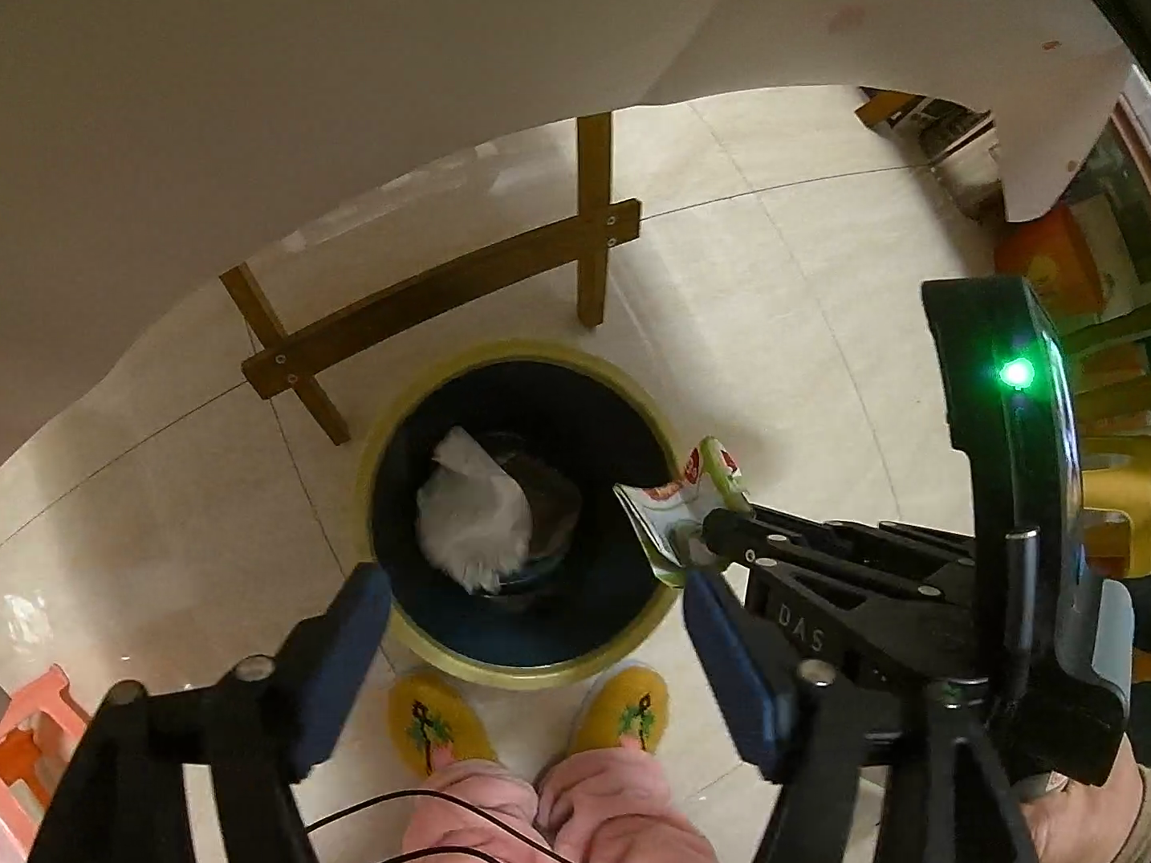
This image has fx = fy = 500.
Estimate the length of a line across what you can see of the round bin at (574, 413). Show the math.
True size ≈ 22.9 cm
Opposite edges: (517, 688), (524, 351)
Size in pixels = √((524 − 517)² + (688 − 351)²) = 337 px
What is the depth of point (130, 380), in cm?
50.2
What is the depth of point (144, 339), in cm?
51.1
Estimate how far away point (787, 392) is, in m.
0.621
